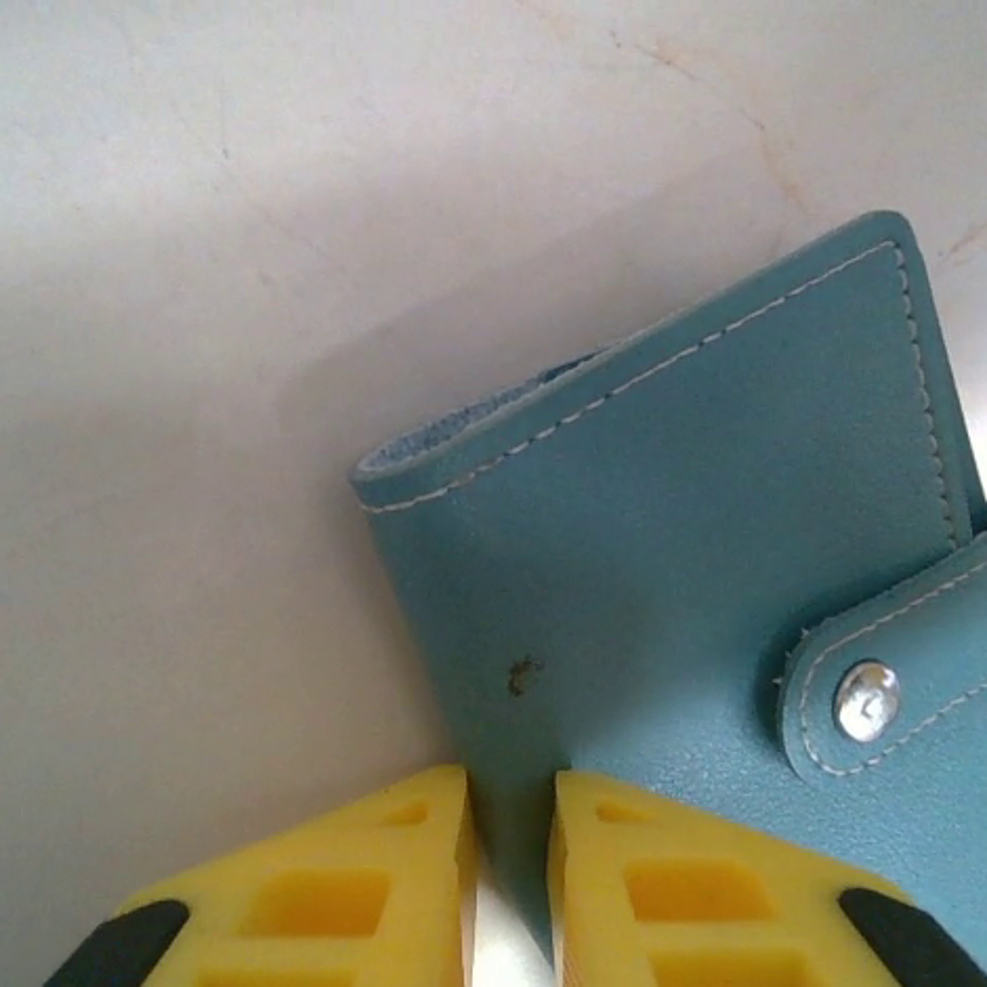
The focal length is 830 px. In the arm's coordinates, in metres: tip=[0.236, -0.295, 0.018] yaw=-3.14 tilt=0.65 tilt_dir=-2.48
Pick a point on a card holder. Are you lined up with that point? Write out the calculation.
Card holder: pixel (710, 610)
Where the gripper would land if lowered vertically: (512, 810)
Error right in the image: about 0.017 m
Error up in the image: about 0.023 m
Image right, in the arm's axes = (cos(yaw), sin(yaw)) = (cos(-3.14), sin(-3.14)) = (-1.000, -0.002)
Image up, in the arm's axes = (-sin(yaw), cos(yaw)) = (0.002, -1.000)
Move = error right * image right + error up * image up = 0.017 * (-1.000, -0.002) + 0.023 * (0.002, -1.000) = (-0.017, -0.023) m
New position = tip + move = (0.236, -0.295) + (-0.017, -0.023) = (0.219, -0.318) m
Distance to move = sqrt((-0.017)^2 + (-0.023)^2) = 0.029 m
Lined up (within 0.02 m)? 0.029 >= 0.02, so no
